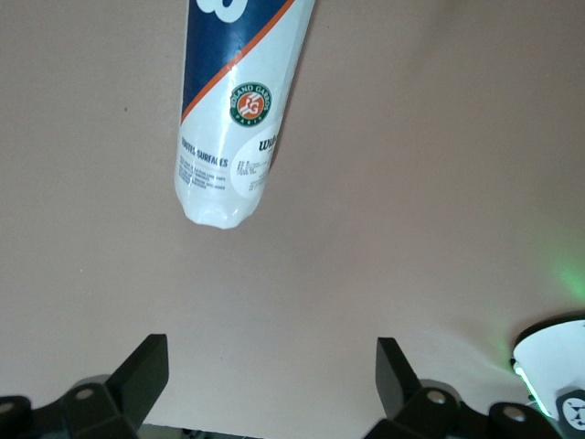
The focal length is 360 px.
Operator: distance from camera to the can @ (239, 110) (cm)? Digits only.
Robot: 22.5
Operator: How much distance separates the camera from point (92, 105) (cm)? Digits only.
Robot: 29.7
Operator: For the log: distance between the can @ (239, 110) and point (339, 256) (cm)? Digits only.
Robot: 24.6
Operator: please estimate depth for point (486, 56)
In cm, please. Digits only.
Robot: 27.0
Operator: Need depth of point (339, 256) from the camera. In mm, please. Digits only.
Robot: 426
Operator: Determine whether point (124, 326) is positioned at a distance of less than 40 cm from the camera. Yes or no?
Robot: no
